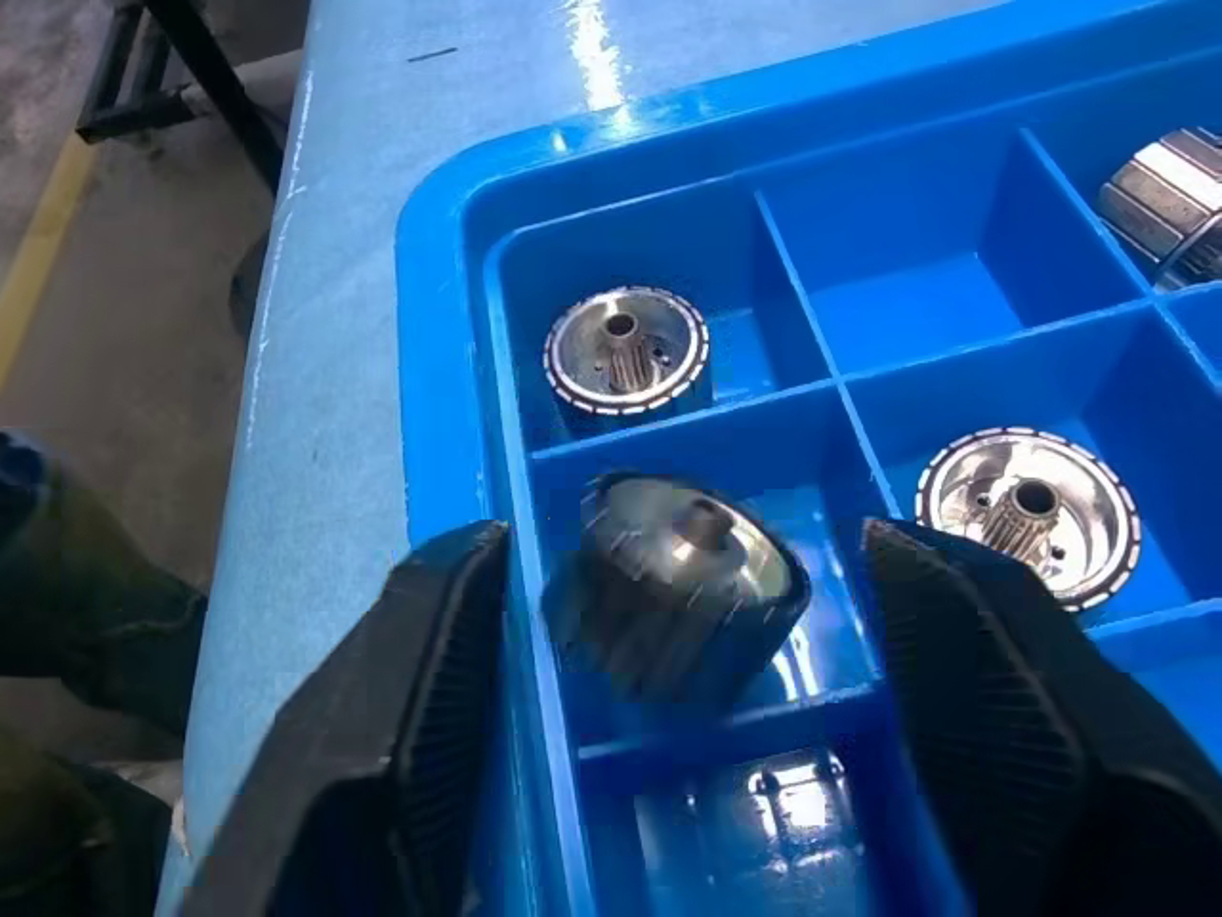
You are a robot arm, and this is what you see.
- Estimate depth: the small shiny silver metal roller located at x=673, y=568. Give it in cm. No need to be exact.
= 9
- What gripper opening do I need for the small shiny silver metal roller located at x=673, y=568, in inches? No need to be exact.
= 1
